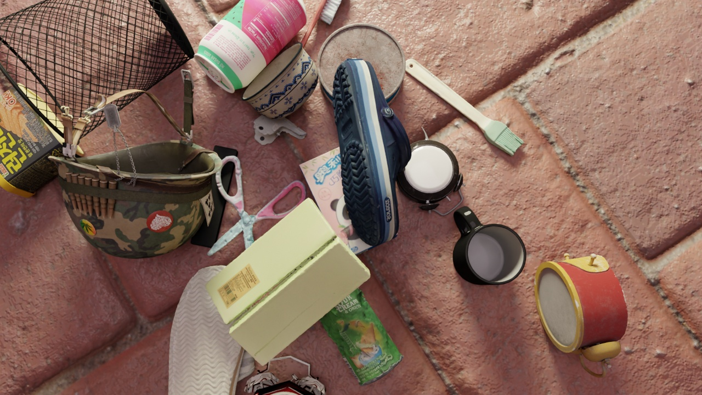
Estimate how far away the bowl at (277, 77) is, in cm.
72.2
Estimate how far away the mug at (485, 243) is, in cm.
68.8
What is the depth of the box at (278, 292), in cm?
64.0
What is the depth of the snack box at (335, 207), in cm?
72.8
